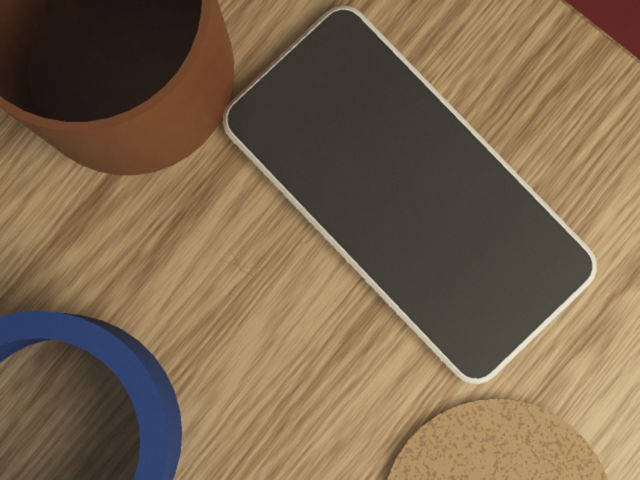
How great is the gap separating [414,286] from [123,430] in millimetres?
130

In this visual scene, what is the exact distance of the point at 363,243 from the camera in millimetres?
524

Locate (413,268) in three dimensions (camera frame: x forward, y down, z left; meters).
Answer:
(0.523, 0.011, -0.037)

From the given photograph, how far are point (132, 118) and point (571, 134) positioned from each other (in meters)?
0.20

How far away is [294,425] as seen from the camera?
52.7 cm

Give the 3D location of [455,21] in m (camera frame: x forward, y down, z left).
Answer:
(0.540, -0.089, -0.055)

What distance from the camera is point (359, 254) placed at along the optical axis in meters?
0.52

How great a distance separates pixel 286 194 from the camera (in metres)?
0.53

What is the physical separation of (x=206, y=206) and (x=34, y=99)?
0.08m

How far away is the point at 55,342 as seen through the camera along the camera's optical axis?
1.738ft

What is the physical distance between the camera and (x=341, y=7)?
53.3cm

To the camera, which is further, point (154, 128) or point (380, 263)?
point (380, 263)

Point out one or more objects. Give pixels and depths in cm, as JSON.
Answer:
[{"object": "phone", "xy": [409, 194], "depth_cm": 52.6}]

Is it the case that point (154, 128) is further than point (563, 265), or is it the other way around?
point (563, 265)

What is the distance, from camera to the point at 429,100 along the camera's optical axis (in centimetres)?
52.9

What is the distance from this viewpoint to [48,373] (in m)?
0.53

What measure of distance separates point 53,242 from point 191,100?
10.9 centimetres

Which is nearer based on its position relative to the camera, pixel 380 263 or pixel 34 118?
pixel 34 118
